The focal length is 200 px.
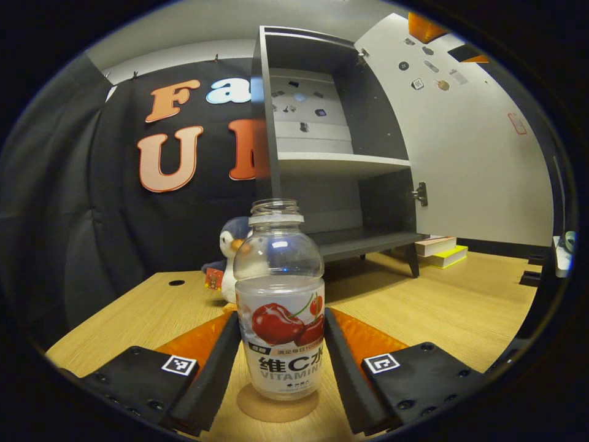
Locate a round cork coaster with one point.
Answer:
(277, 410)

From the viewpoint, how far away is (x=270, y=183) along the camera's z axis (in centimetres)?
33.2

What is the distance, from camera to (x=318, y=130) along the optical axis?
65.9 centimetres

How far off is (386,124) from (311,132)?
0.276 m

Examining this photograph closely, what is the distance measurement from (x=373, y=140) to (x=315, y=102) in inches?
12.35

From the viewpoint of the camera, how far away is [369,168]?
438mm

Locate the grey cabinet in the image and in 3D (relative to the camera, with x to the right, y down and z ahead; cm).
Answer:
(339, 162), at (9.3, -13.3, 37.6)

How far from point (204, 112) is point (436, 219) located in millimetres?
969

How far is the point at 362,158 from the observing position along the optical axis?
0.368m

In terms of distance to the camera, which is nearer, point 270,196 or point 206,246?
point 270,196

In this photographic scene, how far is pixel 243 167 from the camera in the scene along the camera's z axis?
0.727 meters

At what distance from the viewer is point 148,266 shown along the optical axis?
671mm

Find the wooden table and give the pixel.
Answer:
[441,307]

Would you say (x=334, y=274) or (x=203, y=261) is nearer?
(x=334, y=274)

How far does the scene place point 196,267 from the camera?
72.5cm

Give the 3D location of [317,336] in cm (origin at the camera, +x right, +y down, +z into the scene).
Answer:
(1.7, 8.7, 11.0)

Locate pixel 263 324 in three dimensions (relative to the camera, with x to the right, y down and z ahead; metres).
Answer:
(-0.017, 0.070, 0.100)

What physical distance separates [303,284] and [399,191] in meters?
0.482

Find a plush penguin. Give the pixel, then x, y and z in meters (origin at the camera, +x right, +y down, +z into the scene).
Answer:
(229, 245), at (-0.128, 0.056, 0.367)

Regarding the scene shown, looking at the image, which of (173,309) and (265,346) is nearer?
(265,346)

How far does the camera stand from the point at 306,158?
0.332m
